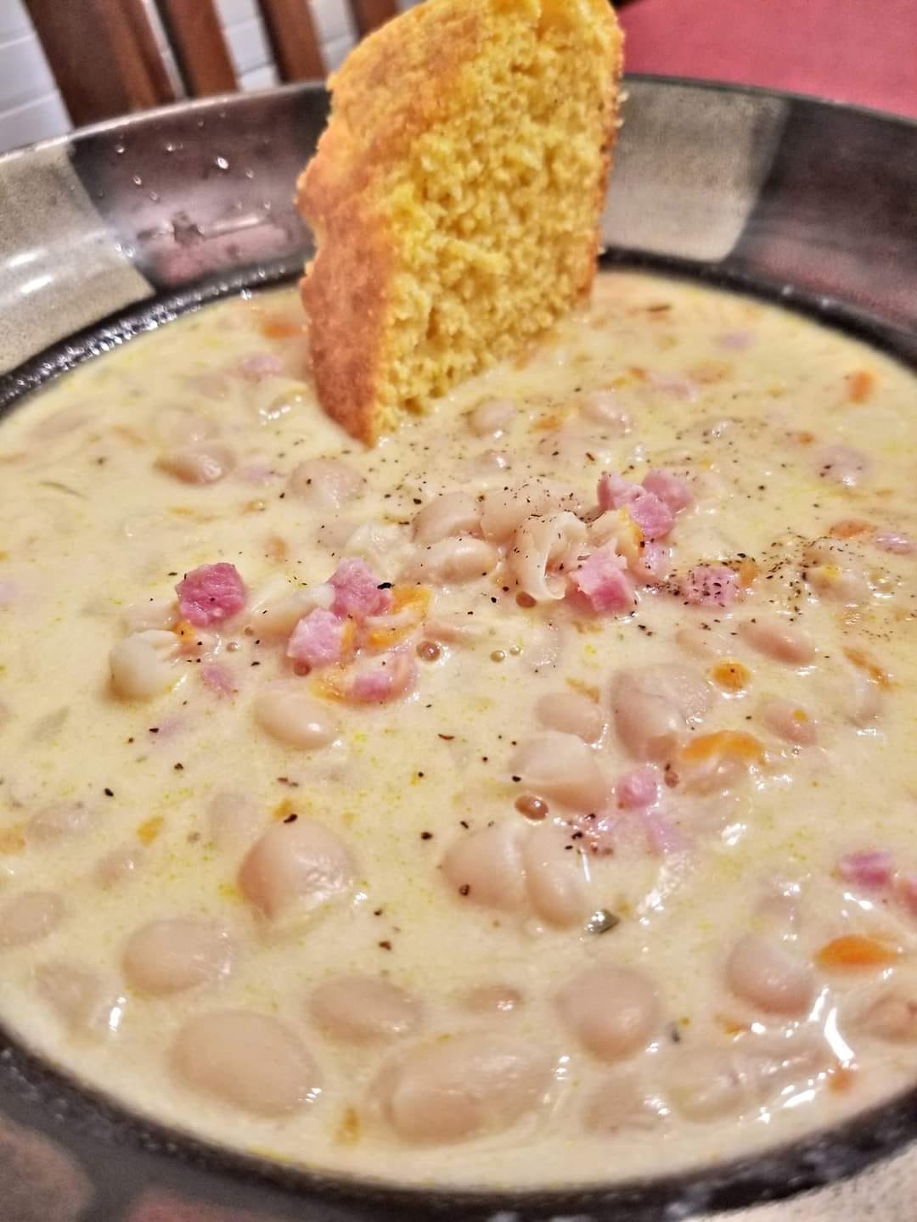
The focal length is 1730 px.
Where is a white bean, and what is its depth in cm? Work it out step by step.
Pixel: (464, 1086)
Edge pixels: (382, 1106), (550, 1067)
Size in the image = sqrt((550 - 382)^2 + (1106 - 1067)^2) = 172 px
Physical size: about 1.6 cm
Depth = focal length * physical size / size in the image = 1730 * 1.6 / 172 = 16.1 cm
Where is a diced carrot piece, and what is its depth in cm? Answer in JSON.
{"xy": [855, 953], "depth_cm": 17.0}
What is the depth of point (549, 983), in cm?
17.0
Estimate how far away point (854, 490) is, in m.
0.229
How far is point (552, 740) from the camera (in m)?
0.188
